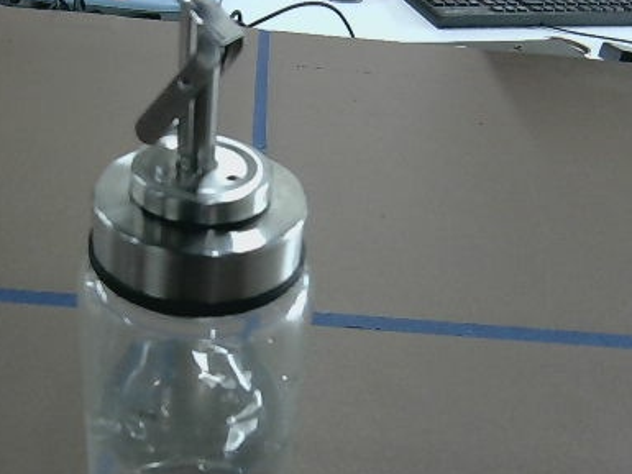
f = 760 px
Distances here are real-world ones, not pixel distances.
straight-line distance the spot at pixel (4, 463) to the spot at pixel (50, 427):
24 mm
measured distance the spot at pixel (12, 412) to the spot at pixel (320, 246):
200 mm
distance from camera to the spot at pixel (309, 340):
383 mm
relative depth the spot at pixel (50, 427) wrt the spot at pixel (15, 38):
-313 mm
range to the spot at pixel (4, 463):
299 mm
